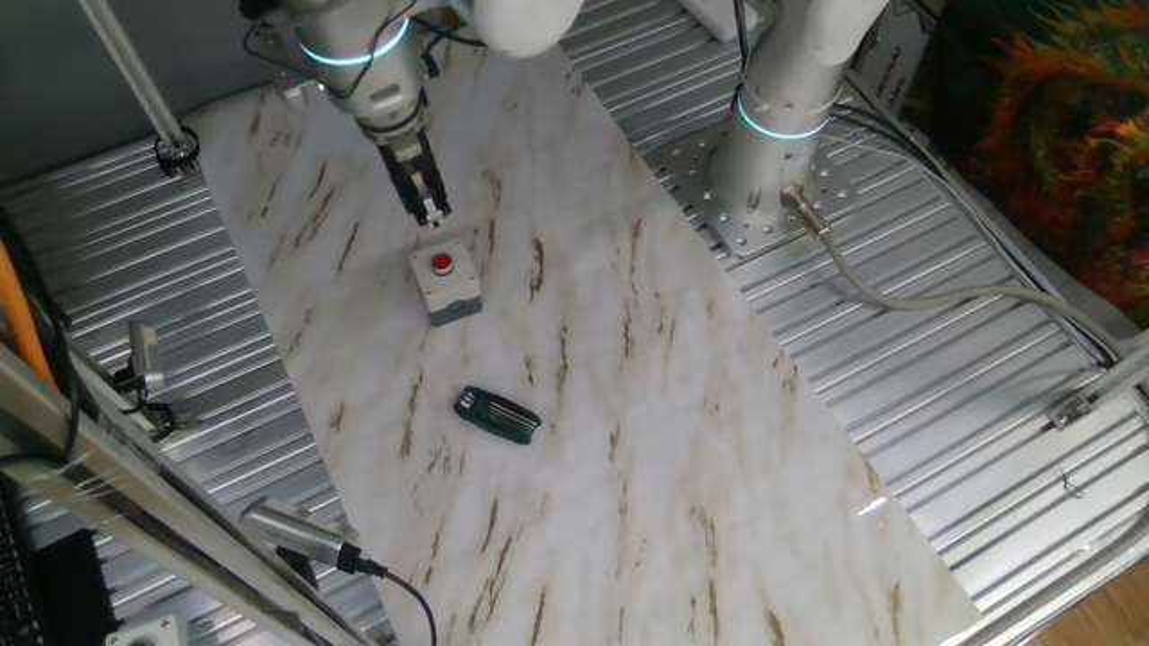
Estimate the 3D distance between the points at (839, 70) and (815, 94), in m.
0.038
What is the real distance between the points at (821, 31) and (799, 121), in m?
0.157
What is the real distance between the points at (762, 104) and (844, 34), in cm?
14.6
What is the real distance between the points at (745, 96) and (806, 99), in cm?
8.6
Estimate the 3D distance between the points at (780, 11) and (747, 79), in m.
0.119
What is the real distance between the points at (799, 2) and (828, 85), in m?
0.141
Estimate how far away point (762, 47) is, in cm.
101.7
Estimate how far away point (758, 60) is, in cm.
103.0
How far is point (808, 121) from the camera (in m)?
1.070
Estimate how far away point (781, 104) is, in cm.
104.6
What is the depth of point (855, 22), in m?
0.932
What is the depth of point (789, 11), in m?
0.940
